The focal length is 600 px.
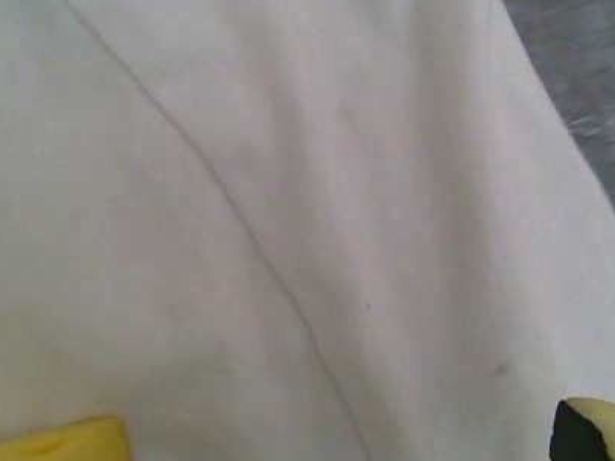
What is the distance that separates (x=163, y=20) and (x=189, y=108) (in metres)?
0.02

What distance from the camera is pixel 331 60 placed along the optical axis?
0.12 m

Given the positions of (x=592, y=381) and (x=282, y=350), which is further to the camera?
(x=592, y=381)

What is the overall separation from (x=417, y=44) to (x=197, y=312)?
0.225 ft

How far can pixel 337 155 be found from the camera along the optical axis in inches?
4.49

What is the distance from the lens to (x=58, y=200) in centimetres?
9.6

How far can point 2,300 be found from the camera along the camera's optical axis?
9.2 centimetres

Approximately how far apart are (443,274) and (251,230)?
4.0cm

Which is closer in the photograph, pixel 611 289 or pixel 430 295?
pixel 430 295

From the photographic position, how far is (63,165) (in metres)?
0.10

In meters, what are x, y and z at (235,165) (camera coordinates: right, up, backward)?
(-0.013, 0.012, -0.107)

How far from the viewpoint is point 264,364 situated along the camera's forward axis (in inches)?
4.16

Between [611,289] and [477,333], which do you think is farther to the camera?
[611,289]

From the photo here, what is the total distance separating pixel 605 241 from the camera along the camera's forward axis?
14.5cm

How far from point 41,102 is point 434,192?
0.241 ft

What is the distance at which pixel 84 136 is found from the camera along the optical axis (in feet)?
0.32

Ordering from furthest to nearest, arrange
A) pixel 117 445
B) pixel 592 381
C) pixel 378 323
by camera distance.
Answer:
pixel 592 381 > pixel 378 323 > pixel 117 445

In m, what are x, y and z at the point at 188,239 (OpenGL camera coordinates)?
(-0.020, -0.001, -0.103)

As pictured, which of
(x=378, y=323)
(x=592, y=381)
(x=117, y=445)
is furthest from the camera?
(x=592, y=381)

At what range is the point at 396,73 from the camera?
0.12 metres

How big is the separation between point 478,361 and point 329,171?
0.162 feet

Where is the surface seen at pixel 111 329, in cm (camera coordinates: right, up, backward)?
(-3.1, -1.5, -9.6)
